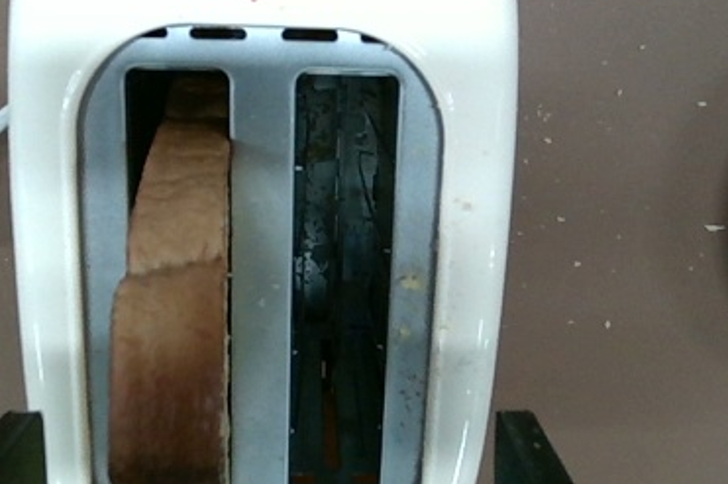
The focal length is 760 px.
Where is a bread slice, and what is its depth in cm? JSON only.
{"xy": [177, 326], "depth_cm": 12.8}
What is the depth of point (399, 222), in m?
0.192
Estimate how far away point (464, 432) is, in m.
0.203
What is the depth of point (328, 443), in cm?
21.6
